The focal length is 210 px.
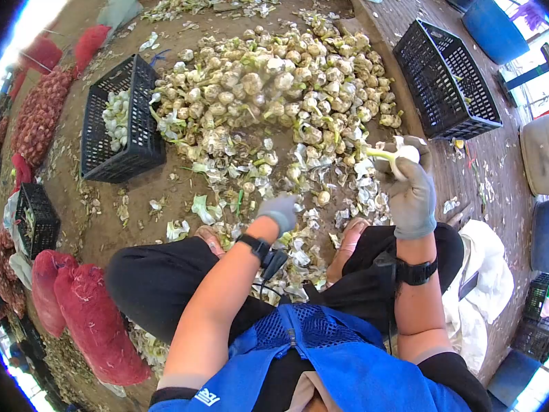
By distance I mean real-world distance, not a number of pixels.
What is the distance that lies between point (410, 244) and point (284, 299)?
0.318 metres

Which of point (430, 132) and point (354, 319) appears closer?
point (354, 319)

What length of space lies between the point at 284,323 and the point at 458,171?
2.788 feet

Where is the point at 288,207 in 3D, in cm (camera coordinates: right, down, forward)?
(3.2, 0.2, 47.5)

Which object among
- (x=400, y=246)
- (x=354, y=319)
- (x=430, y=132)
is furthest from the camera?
(x=430, y=132)

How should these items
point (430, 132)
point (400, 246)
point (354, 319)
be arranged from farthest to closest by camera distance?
1. point (430, 132)
2. point (354, 319)
3. point (400, 246)

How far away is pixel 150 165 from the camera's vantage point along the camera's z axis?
0.712m

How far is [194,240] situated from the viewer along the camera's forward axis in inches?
23.69

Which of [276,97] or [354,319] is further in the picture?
[276,97]

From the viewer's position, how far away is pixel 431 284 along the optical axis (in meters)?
0.235

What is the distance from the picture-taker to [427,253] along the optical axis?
0.232 m

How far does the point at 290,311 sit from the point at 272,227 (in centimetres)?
16.8

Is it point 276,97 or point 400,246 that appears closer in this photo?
point 400,246

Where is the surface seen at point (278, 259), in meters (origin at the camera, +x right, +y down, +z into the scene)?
(0.007, 0.105, 0.409)

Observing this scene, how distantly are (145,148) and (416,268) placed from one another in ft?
2.543

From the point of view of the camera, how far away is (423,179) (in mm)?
206

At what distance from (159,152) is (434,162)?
1.042m

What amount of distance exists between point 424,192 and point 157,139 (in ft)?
2.726

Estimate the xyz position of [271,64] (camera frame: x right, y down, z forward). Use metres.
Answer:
(-0.014, -0.403, 0.503)

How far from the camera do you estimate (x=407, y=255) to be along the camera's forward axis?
0.254 metres

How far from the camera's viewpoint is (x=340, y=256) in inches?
25.32

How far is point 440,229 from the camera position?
307 mm

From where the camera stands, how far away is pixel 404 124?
0.674 meters
